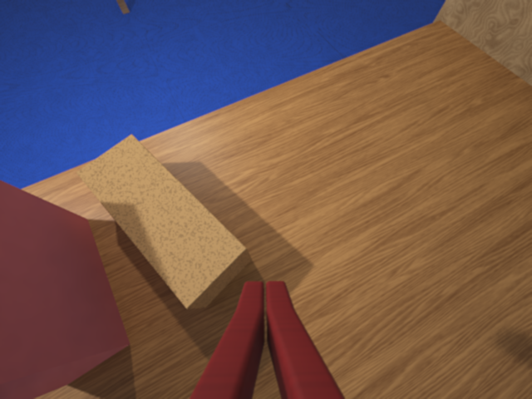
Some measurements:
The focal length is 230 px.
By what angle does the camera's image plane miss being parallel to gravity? 67°
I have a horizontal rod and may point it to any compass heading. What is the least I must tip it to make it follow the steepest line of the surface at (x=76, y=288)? 90°
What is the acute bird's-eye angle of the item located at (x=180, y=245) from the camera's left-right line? 44°
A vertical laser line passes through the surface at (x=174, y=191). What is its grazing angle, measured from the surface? 90°
